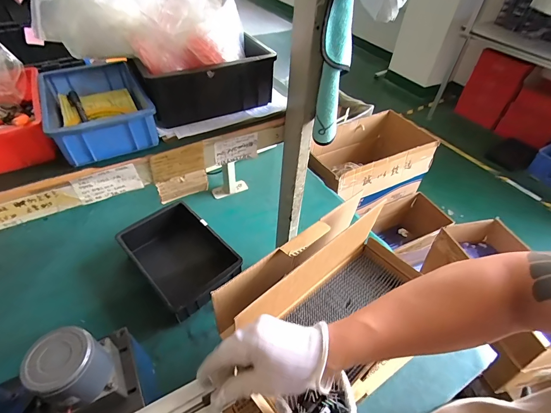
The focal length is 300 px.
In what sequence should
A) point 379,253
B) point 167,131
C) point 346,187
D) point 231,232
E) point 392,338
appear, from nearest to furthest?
point 392,338 → point 167,131 → point 379,253 → point 231,232 → point 346,187

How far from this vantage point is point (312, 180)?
108.6 centimetres

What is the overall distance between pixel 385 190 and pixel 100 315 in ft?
4.383

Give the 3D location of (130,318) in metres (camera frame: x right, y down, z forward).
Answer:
(-0.344, 0.264, 0.716)

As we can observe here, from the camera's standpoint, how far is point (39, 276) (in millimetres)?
802

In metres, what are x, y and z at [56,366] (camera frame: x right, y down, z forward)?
(-0.261, 0.190, 0.361)

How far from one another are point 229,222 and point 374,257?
1.617ft

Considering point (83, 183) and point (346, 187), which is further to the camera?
point (346, 187)

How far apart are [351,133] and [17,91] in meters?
1.518

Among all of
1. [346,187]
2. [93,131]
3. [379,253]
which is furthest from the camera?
[346,187]

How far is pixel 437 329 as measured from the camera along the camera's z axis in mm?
325

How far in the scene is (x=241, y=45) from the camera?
1.686ft

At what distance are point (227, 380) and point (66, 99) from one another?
0.478m

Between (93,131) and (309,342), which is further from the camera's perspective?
(93,131)

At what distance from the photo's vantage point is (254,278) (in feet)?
1.475

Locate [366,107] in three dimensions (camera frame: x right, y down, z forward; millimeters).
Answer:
(544, -593, 1808)

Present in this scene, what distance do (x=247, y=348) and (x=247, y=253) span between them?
586mm

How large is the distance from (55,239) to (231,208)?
1.743ft

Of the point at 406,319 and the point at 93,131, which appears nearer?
the point at 406,319

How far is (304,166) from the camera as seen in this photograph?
1.841 ft

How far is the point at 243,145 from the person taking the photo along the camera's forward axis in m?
0.525

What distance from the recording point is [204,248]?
886 mm

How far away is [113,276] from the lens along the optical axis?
77.2 centimetres
